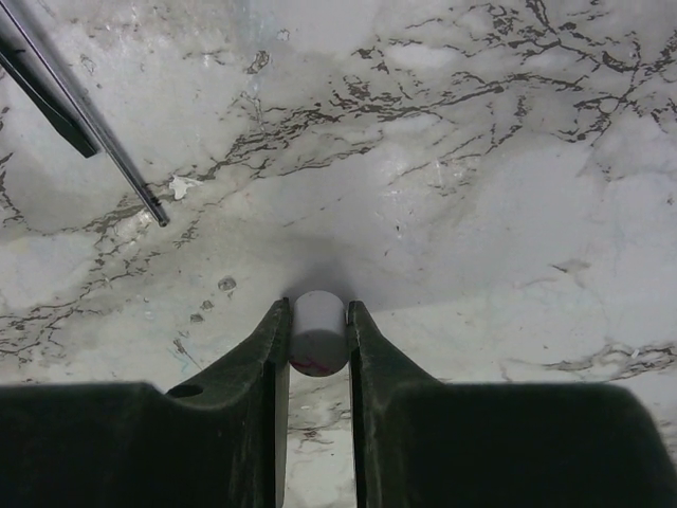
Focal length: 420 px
Input: Tell me if the surface at 442,46 is beyond 7 cm from the camera. Write 1 for yes and 0 for no.
Output: 1
Input: Tell me if the surface at 97,35 is beyond 20 cm from the camera. Write 1 for yes and 0 for no.
Output: 0
Input: Tell me if the surface at 214,131 is beyond 20 cm from the camera. Write 1 for yes and 0 for no.
Output: 0
